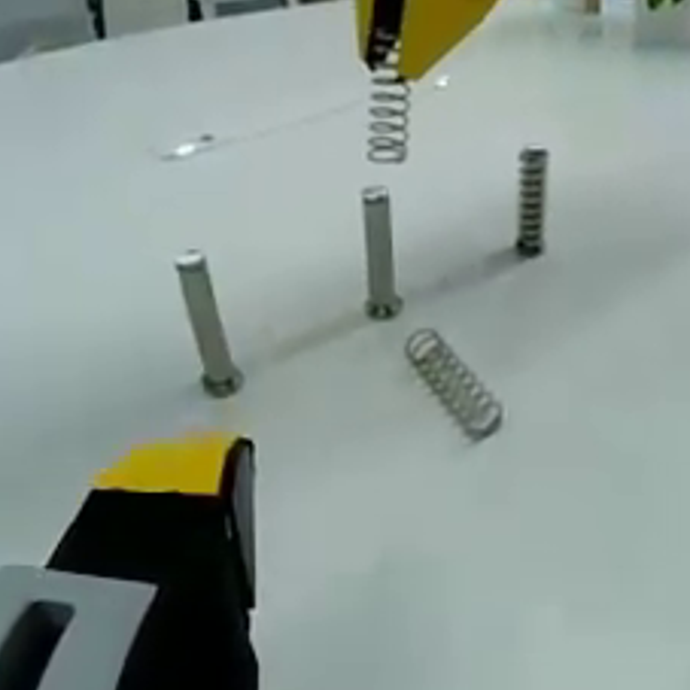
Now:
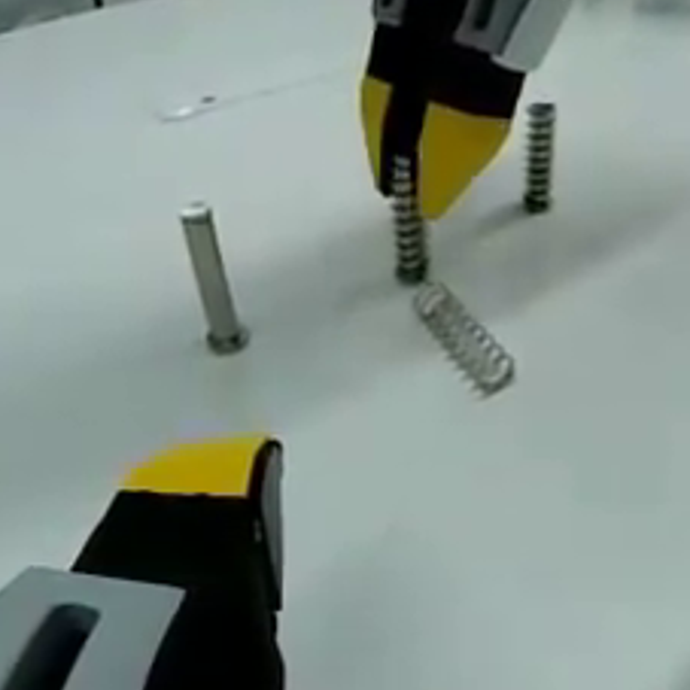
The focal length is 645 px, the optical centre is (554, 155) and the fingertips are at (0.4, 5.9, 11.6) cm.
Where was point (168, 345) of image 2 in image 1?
[164, 387]
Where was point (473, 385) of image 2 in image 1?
[462, 431]
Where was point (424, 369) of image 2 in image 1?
[415, 414]
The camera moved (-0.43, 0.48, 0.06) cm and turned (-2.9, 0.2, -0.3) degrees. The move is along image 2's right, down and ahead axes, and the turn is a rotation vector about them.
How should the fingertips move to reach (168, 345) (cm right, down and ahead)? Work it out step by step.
Same point in image 1: (164, 387)
Lens distortion: too large to triangulate
Depth: about 20.9 cm
Right of the camera: about -14.9 cm
Down from the camera: about 7.3 cm
From the fingertips = (right, down, depth) - fingertips = (-14.9, 7.3, 20.9) - (0.4, 5.9, 11.6) = (-15.3, 1.4, 9.3) cm
Between the fingers? no
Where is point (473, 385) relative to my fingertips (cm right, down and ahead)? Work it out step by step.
Same point in image 1: (462, 431)
Lens distortion: too large to triangulate
Depth: about 21.1 cm
Right of the camera: about -2.8 cm
Down from the camera: about 7.9 cm
From the fingertips = (right, down, depth) - fingertips = (-2.8, 7.9, 21.1) - (0.4, 5.9, 11.6) = (-3.2, 2.0, 9.5) cm
Between the fingers? no
